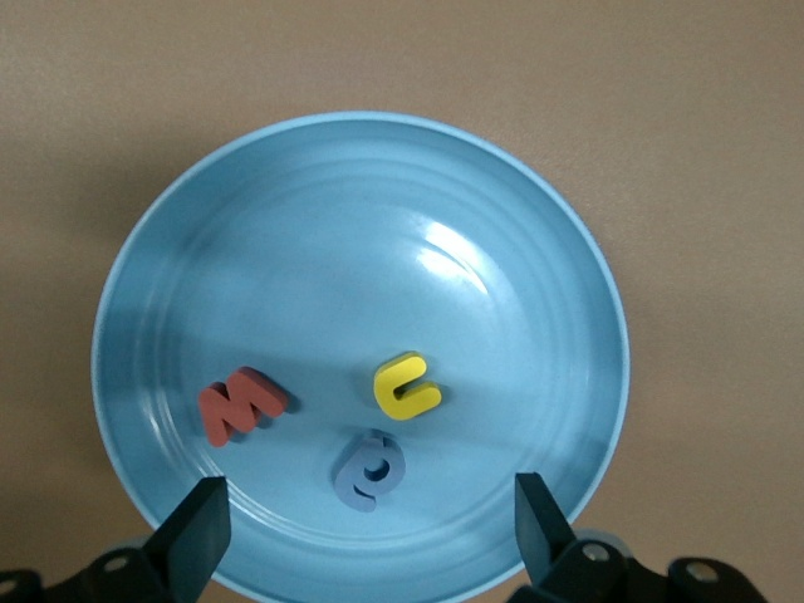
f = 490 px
Operator: If the wrist rolled 180 degrees so the camera is upside down, would the red letter seen at (x=241, y=405) show up to the right or left of the yellow letter seen at (x=387, y=391)?
Robot: Right.
Operator: If you cut out the red letter seen at (x=241, y=405) and the yellow letter seen at (x=387, y=391) and pasted them in a row keeping their left-to-right order, which would be leftmost, the red letter seen at (x=241, y=405) or the yellow letter seen at (x=387, y=391)?
Robot: The red letter.
